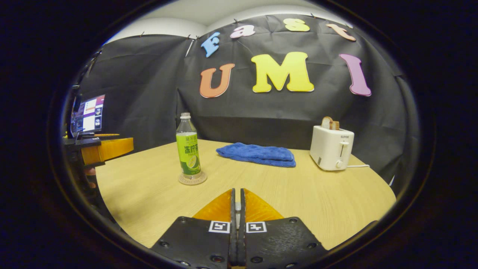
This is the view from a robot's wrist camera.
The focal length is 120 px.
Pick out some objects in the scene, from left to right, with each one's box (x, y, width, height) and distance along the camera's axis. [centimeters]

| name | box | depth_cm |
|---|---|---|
| green labeled bottle | [176, 112, 30, 73] | 27.7 |
| round coaster | [179, 171, 28, 14] | 30.4 |
| orange letter U | [199, 64, 36, 34] | 82.3 |
| blue towel | [216, 143, 80, 24] | 46.6 |
| yellow letter M | [251, 52, 63, 41] | 50.3 |
| white toaster | [310, 126, 44, 45] | 31.6 |

